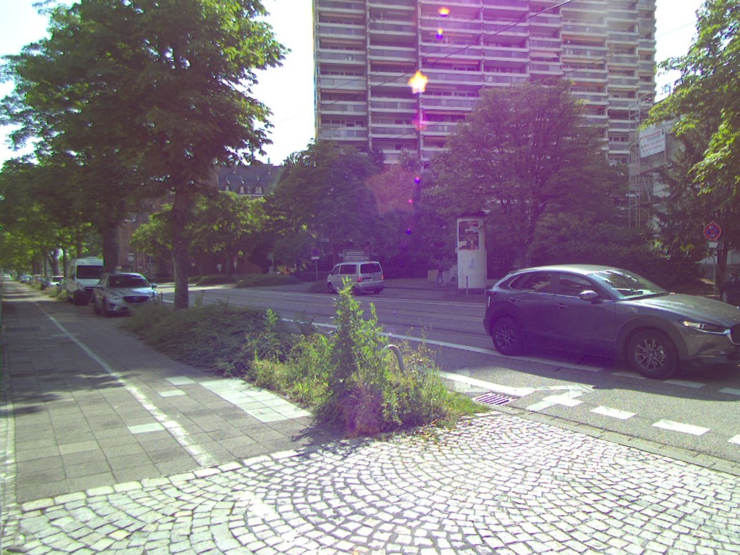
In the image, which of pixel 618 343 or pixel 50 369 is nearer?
pixel 618 343

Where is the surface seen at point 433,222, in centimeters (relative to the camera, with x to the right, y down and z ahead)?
(615, -515, 5008)

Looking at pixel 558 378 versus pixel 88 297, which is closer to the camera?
pixel 558 378

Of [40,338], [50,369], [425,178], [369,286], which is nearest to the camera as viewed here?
[50,369]

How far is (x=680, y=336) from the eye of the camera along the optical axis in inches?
286

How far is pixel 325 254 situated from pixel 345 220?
1932 centimetres

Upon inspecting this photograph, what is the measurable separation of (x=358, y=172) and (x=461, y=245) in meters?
14.8

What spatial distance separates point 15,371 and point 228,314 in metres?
3.36

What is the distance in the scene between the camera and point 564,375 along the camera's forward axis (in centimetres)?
735

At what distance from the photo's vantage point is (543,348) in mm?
9288

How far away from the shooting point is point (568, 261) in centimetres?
2816

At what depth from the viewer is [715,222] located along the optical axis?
1870 cm

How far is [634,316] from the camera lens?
7.32 metres

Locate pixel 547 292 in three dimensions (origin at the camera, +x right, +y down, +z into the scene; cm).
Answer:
(284, 23, 822)

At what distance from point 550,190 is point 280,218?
44.1 m

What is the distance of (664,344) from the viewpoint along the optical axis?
23.7ft

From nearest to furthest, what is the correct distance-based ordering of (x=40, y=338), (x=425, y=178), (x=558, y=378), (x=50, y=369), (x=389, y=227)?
(x=558, y=378)
(x=50, y=369)
(x=40, y=338)
(x=389, y=227)
(x=425, y=178)

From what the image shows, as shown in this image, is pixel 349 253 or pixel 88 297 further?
pixel 349 253

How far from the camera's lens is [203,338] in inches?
366

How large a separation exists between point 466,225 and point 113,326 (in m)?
17.7

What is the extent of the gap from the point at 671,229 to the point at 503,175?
804 cm

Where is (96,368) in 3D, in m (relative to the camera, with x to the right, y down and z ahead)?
(-4.15, 1.33, 8.18)

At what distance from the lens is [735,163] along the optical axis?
55.1 feet
